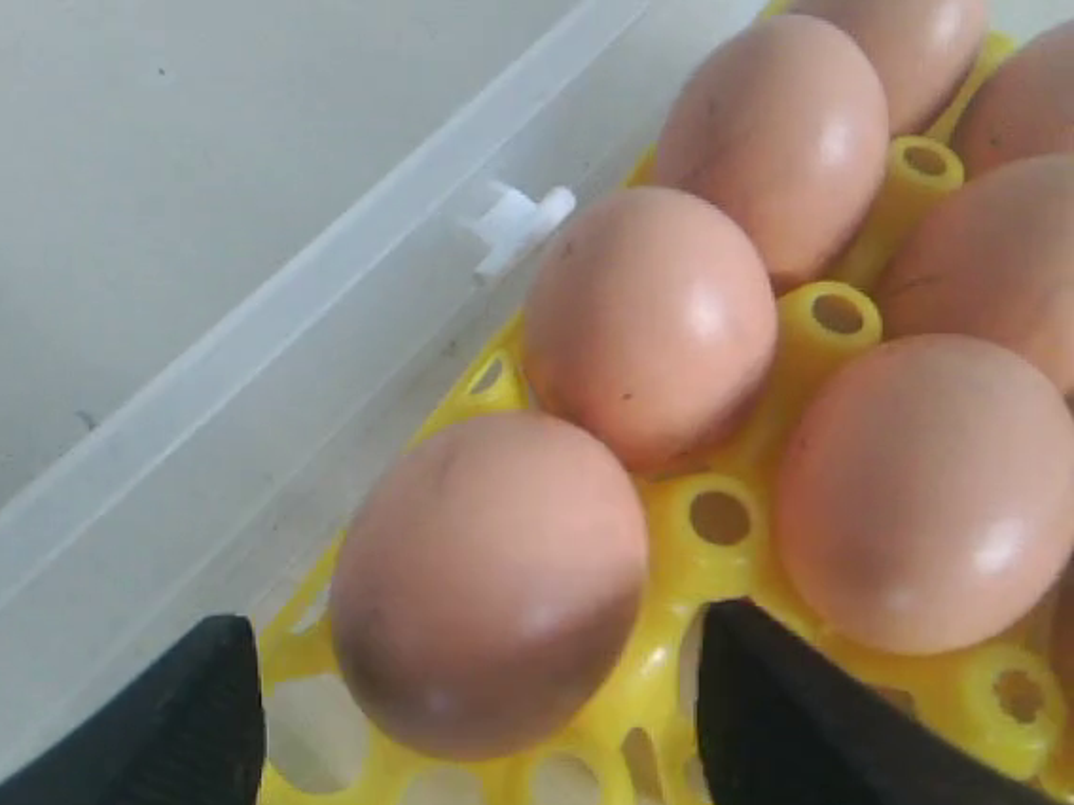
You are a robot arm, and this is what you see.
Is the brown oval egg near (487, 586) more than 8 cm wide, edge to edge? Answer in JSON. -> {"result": false}
